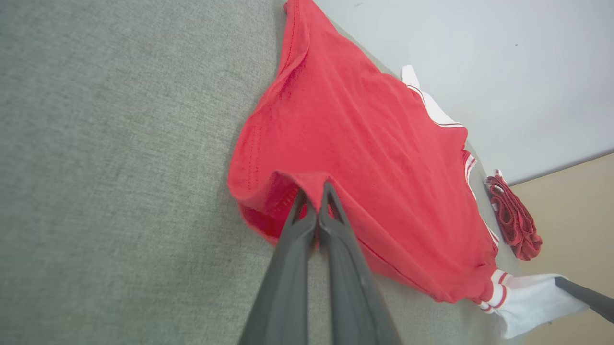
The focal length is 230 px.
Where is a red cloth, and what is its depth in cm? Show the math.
Location: (514, 218)
Opposite edges: (498, 221), (526, 209)
Size in pixels = √((526 - 498)² + (221 - 209)²) = 30 px
True size ≈ 5.7 cm
Distance = focal length × true size / size in pixels = 230 × 5.7 / 30 = 43.7 cm
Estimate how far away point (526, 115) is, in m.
0.79
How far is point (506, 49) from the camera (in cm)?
58.6
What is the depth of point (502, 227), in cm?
46.3
